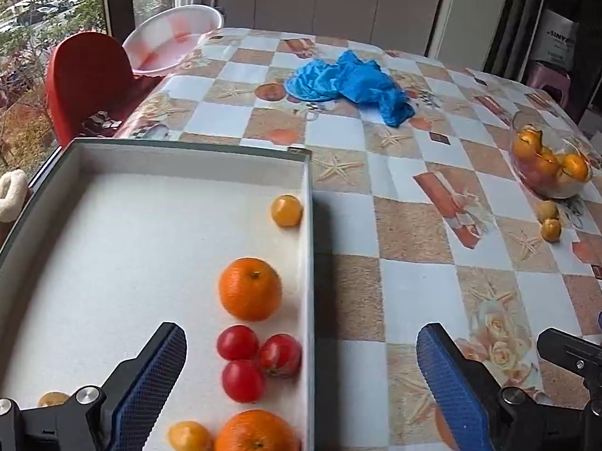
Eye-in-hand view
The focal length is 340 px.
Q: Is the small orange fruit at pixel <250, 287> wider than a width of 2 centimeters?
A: Yes.
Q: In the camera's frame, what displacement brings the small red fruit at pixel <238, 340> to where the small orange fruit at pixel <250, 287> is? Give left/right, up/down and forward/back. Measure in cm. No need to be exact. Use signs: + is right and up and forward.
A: 1, 3, 1
